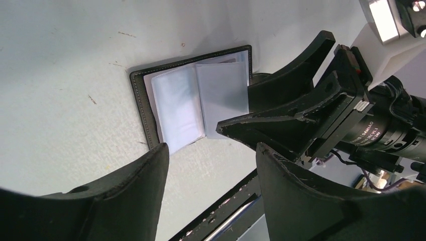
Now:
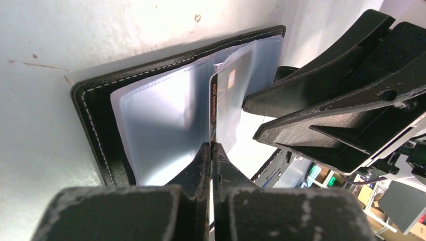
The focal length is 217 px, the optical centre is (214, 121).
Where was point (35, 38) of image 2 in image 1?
[116, 55]
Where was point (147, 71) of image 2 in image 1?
[160, 68]
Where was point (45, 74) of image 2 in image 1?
[118, 68]
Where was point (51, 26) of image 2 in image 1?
[121, 51]
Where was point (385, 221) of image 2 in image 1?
out of view
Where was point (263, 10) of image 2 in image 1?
[229, 37]
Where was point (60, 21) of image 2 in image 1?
[124, 49]
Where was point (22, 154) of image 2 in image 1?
[108, 100]
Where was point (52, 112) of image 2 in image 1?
[120, 84]
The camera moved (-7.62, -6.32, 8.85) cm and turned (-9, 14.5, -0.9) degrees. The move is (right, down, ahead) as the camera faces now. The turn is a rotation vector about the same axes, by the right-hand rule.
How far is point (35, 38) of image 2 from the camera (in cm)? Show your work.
Match in image 1: (116, 55)
Lens distortion: small
With the camera's turn undone = (116, 55) rotated by (9, -14.5, 0.9) degrees = (30, -3)
Parallax in y = -3 − 38 = -41 px
Pixels from centre = -3 − 121 = -124 px
Depth = (focal length × move down − pixels from centre × move ahead) ÷ parallax = (217 × (-6.32) − (-124) × 8.85) ÷ (-41) = (-1371.44 − (-1097.4)) ÷ (-41) = -274.04 ÷ (-41) = 6.7 cm
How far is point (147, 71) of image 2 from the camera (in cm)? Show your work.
Match in image 1: (160, 68)
Lens distortion: small
With the camera's turn undone = (160, 68) rotated by (9, -14.5, 0.9) degrees = (92, 20)
Parallax in x = 92 − 147 = -55 px
Pixels from centre = 92 − 214 = -122 px
Depth = (focal length × move right − pixels from centre × move ahead) ÷ parallax = (217 × (-7.62) − (-122) × 8.85) ÷ (-55) = (-1653.54 − (-1079.7)) ÷ (-55) = -573.84 ÷ (-55) = 10.4 cm
